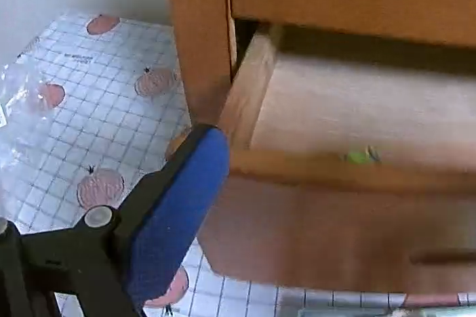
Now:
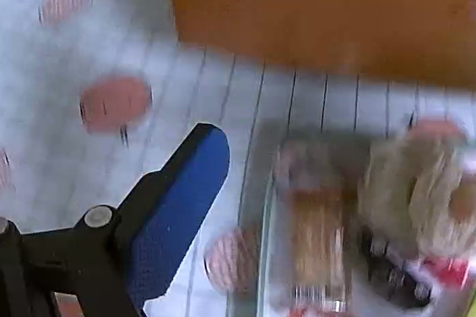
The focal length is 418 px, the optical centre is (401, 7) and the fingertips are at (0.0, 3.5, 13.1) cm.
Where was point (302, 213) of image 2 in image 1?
out of view
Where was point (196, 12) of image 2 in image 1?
[216, 245]
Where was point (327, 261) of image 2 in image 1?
out of view
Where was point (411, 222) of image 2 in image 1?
out of view
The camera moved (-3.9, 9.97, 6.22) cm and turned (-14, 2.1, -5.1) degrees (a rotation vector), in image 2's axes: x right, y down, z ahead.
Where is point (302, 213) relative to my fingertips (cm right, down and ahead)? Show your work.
Match in image 1: out of view, so can't triangulate
Depth by eye ≈ 27.0 cm
Right of the camera ≈ -7.2 cm
Down from the camera ≈ 14.9 cm
From the fingertips = (right, down, depth) − fingertips = (-7.2, 14.9, 27.0) − (0.0, 3.5, 13.1) = (-7.2, 11.4, 13.9) cm
Between the fingers? no
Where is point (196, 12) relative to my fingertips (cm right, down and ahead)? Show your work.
Match in image 1: (216, 245)
Lens distortion: too large to triangulate
Depth by eye ≈ 19.8 cm
Right of the camera ≈ -10.6 cm
Down from the camera ≈ 0.3 cm
From the fingertips = (right, down, depth) − fingertips = (-10.6, 0.3, 19.8) − (0.0, 3.5, 13.1) = (-10.6, -3.2, 6.7) cm
Between the fingers? no
